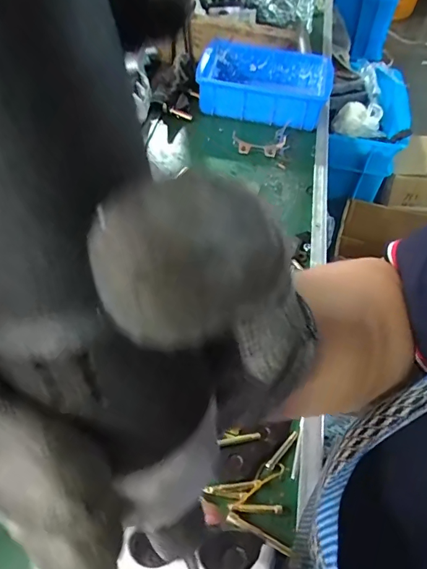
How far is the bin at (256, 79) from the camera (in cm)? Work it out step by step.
Opposite edges: (195, 74), (330, 96)
True span ~ 22.2 cm
Apparent span = sqrt((330 - 195)**2 + (96 - 74)**2) = 137 px
Focal length ~ 430 px
Distance = focal length * true span / apparent span = 430 * 22.2 / 137 = 69.7 cm
